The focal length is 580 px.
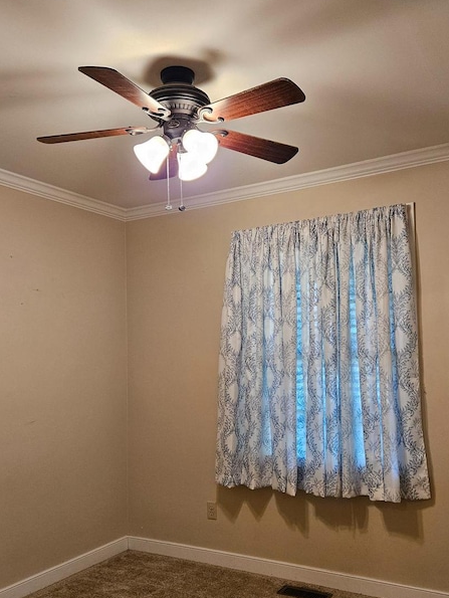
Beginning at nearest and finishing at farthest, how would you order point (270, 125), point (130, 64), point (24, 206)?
point (130, 64), point (270, 125), point (24, 206)

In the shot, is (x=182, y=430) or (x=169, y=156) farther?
(x=182, y=430)

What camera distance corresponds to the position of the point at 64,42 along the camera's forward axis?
7.09 feet

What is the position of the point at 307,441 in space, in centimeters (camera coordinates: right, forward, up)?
(50, 345, -86)

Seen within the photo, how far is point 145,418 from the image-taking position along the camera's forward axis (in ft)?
13.9

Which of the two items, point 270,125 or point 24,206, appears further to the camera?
point 24,206

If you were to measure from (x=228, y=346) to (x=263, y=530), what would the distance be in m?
1.22

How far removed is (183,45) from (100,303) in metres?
2.34

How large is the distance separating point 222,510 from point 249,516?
8.1 inches

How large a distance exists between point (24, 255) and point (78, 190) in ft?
1.94

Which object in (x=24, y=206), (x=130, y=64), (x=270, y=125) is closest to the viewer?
(x=130, y=64)

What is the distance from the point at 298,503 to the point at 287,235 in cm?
168

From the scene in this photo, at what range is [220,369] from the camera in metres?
3.83

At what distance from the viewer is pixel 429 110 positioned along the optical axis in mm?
2801

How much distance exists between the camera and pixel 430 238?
10.9 ft

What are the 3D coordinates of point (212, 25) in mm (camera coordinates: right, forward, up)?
(-41, 2083, 926)

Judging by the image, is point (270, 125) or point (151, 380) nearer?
point (270, 125)

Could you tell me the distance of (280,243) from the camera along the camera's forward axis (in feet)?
12.3

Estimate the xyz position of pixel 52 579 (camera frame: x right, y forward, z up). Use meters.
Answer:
(-1.09, 3.57, -1.78)

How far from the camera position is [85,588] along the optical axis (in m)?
3.44

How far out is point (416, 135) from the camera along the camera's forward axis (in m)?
3.11

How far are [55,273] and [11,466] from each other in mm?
1258

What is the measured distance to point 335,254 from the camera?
3532 mm
